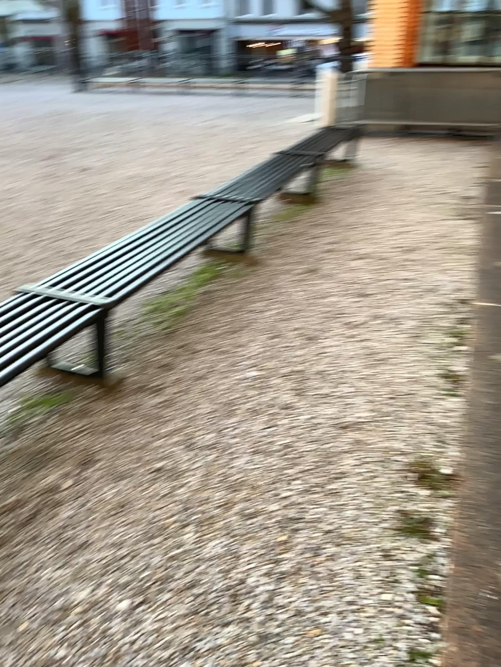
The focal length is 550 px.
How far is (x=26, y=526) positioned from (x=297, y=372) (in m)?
1.49

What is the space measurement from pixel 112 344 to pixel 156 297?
0.75 meters

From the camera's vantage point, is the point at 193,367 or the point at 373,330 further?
the point at 373,330

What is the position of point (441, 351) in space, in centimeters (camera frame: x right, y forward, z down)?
(109, 313, 14)

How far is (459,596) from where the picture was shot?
68.9 inches

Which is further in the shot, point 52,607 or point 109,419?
point 109,419

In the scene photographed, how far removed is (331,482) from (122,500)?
32.3 inches

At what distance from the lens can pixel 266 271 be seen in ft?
13.9

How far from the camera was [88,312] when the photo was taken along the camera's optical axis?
2584mm

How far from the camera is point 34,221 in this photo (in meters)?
4.97

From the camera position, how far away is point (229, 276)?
4.16 m

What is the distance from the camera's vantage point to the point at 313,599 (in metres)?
1.74

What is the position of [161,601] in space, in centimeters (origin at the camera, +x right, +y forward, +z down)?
(-27, 173, 87)

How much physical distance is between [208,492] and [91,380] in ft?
3.49

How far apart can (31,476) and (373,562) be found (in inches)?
53.8

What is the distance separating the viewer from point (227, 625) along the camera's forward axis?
1.67 m

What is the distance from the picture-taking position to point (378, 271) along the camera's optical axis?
4199 millimetres

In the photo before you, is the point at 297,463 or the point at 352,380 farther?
the point at 352,380

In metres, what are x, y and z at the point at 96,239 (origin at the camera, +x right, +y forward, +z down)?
(-1.31, 4.72, -0.74)

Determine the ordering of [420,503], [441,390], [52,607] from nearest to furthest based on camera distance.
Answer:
[52,607], [420,503], [441,390]

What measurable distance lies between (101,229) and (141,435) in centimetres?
287

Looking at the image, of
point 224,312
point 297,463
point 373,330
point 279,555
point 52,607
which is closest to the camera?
point 52,607

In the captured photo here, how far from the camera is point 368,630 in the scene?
5.43 feet
